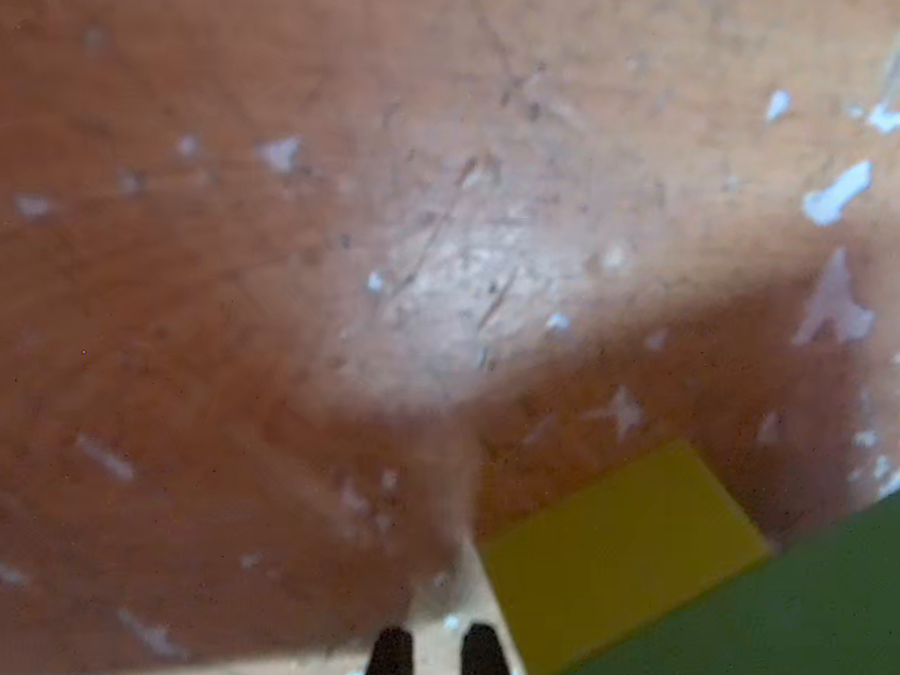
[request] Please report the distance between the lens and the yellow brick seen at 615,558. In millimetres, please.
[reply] The range from the camera to the yellow brick seen at 615,558 is 92 mm.
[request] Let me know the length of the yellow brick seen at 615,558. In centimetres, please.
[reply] From one end to the other, the yellow brick seen at 615,558 is roughly 3.3 cm.
